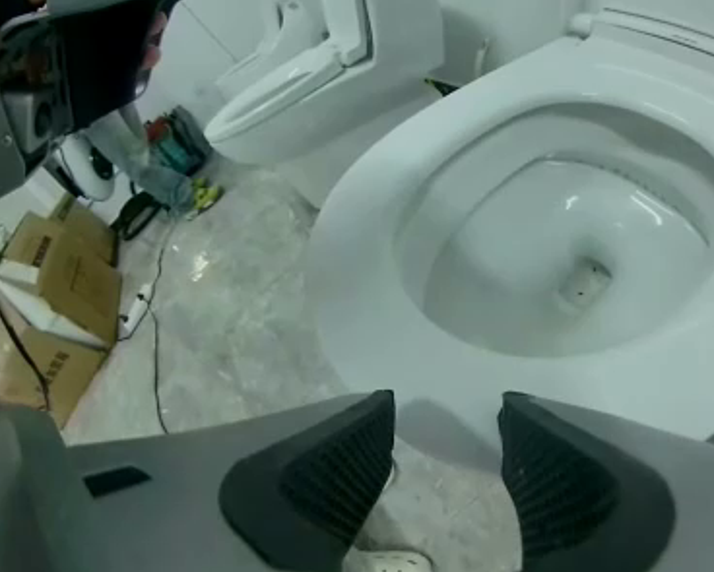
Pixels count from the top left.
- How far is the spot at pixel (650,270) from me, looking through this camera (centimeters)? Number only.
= 26.3
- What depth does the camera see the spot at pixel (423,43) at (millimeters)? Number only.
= 598
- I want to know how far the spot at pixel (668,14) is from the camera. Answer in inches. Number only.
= 4.9
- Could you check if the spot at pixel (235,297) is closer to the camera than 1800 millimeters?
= Yes
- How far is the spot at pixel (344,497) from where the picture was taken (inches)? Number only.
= 3.4
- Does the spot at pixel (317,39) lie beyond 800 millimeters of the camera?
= Yes
